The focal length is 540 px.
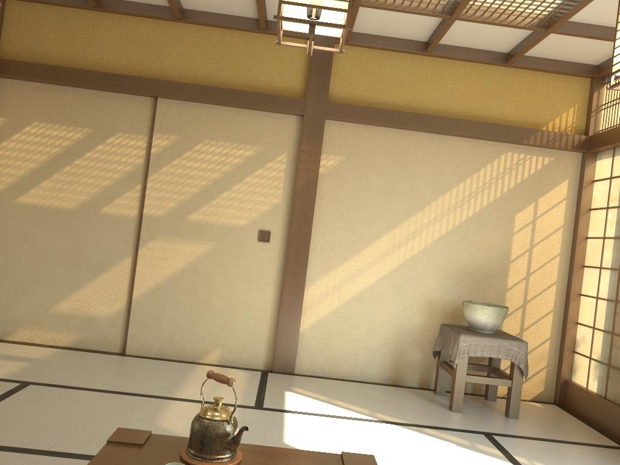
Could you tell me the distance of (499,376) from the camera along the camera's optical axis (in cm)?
436

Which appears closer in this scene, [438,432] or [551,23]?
[438,432]

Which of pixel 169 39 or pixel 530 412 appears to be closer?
pixel 530 412

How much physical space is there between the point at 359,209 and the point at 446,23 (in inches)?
64.0

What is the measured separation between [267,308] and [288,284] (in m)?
0.29

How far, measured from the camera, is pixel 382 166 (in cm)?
471

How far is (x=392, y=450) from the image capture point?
3.13m

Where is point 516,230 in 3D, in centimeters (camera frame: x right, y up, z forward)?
(183, 2, 475)

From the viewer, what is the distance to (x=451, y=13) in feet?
12.9

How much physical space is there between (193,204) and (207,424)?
2.99 metres

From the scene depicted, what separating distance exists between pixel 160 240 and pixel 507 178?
121 inches

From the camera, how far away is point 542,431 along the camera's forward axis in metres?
3.84

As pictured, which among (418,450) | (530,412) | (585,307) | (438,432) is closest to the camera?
(418,450)

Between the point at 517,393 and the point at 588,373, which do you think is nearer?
the point at 517,393

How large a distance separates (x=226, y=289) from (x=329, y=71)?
6.82ft

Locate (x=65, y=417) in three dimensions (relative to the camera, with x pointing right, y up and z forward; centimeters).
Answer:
(-137, -104, 302)

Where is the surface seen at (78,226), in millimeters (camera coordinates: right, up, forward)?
(-1999, 55, 4634)

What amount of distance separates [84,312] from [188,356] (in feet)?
3.20

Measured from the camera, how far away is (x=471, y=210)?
4736 mm

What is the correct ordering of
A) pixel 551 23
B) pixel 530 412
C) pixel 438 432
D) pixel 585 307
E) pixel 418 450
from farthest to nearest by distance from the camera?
pixel 585 307, pixel 530 412, pixel 551 23, pixel 438 432, pixel 418 450

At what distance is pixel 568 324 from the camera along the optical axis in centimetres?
468

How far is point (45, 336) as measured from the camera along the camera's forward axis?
4.62 meters

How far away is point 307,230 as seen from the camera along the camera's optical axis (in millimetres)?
4605
